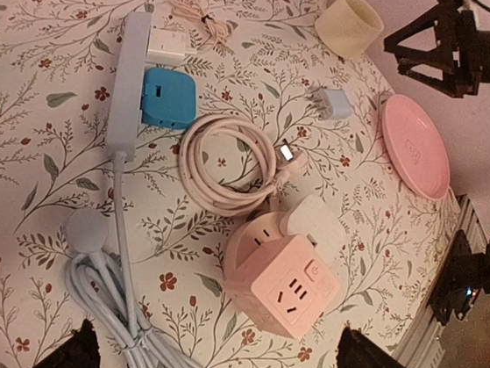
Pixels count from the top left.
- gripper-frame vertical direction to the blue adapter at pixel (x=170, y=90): Up.
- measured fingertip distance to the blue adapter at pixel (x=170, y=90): 26.2 centimeters.
